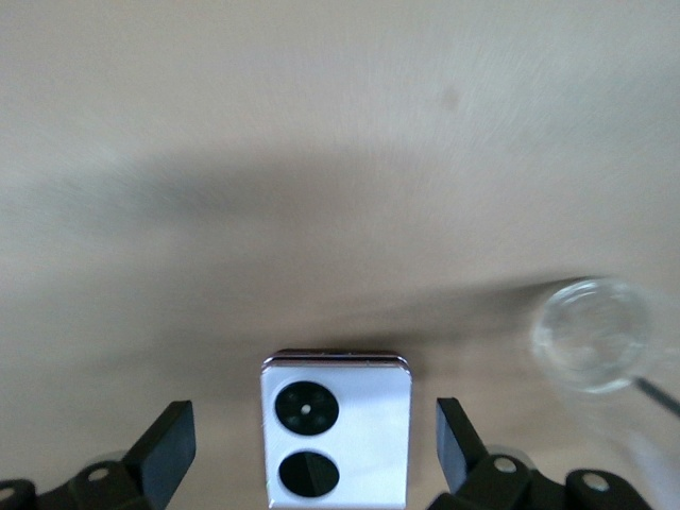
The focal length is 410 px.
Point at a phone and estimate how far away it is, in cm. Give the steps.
Pixel: (335, 446)
Edges: (262, 429), (409, 429)
Size in pixels = 409 - 262 = 147 px
True size ≈ 7.5 cm
Depth = focal length × true size / size in pixels = 410 × 7.5 / 147 = 20.9 cm
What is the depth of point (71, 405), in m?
0.228
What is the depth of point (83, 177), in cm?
19.7
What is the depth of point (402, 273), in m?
0.205
